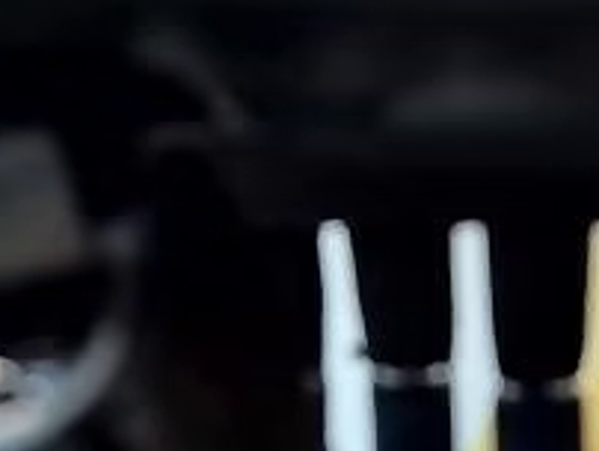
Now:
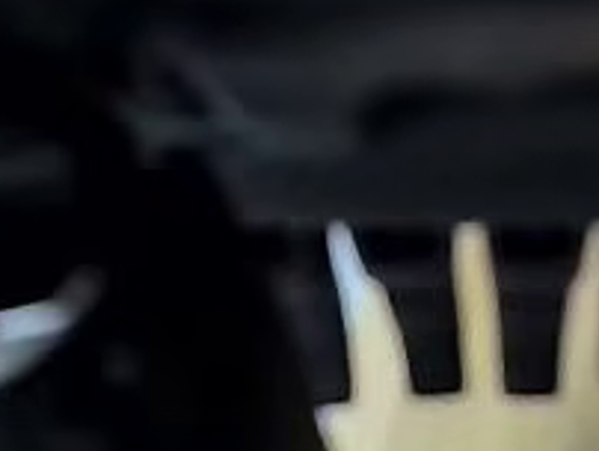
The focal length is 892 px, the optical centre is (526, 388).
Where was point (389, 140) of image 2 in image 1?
on the gripper
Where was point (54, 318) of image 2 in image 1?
moved
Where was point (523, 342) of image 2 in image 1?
moved
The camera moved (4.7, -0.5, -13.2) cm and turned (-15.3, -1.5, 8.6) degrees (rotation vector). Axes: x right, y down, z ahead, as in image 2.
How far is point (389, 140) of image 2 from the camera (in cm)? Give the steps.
Same point in image 1: it moves with the camera, so can't triangulate
Depth by eye ≈ 6.5 cm
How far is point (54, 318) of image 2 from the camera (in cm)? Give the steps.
Same point in image 1: it moved, so can't triangulate
Depth by eye ≈ 5.8 cm
